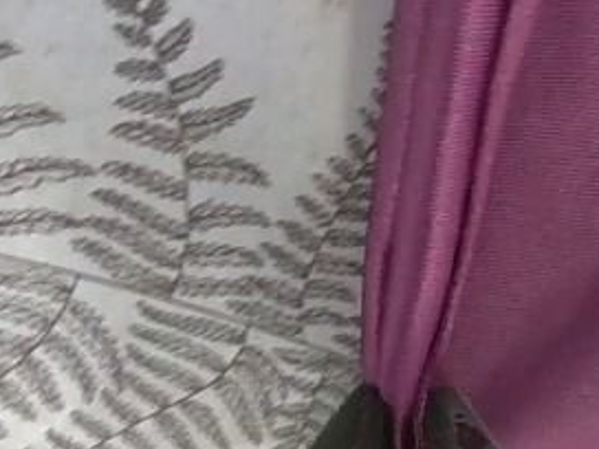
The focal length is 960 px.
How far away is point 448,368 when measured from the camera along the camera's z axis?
14.5 centimetres

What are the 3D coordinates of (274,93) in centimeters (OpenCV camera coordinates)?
(-0.3, -1.7, 13.0)

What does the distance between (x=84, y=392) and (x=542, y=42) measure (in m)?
0.083

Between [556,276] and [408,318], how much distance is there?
0.079 feet

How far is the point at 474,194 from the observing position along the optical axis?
0.131 m

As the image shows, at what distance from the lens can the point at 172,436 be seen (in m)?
0.148

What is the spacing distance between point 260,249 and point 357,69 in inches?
1.15

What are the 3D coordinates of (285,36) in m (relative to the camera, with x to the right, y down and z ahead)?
(-0.001, -0.024, 0.127)

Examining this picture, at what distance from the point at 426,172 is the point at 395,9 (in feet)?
0.071

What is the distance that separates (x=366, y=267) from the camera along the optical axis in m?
0.138

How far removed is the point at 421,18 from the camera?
0.123m

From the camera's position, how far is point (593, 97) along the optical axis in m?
0.131

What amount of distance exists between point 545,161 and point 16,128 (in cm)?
7.1

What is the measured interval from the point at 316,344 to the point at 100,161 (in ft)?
0.135

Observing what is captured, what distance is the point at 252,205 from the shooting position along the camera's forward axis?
135mm

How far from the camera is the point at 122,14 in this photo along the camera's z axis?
12.5 centimetres

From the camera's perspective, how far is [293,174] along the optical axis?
134mm

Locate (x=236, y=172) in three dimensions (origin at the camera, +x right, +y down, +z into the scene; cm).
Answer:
(-0.8, -0.7, 13.3)
